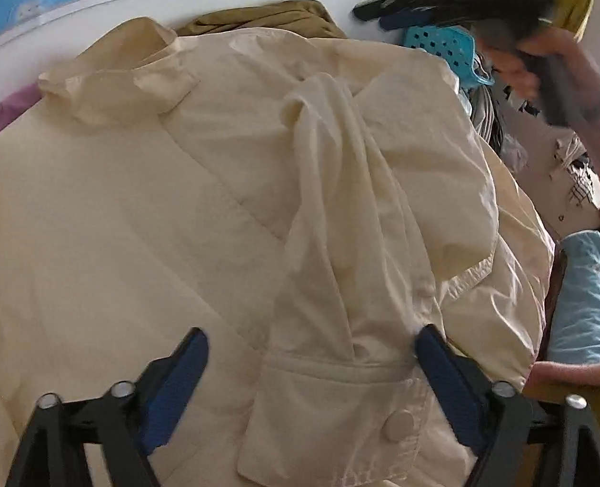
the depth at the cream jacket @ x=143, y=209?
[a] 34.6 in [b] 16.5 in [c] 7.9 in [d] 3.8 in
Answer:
[c]
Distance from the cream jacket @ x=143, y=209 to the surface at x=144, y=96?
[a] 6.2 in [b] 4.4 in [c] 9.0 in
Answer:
[b]
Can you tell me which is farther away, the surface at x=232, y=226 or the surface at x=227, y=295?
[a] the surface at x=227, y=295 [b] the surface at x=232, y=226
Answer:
[b]
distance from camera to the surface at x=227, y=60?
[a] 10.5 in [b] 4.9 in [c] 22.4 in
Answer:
[a]
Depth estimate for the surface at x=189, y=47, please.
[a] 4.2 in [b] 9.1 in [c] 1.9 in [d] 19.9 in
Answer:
[b]
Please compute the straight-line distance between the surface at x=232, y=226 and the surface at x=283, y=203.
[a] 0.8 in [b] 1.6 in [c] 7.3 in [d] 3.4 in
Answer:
[b]
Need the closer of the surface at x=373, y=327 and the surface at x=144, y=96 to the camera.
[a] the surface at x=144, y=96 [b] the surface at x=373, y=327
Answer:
[b]
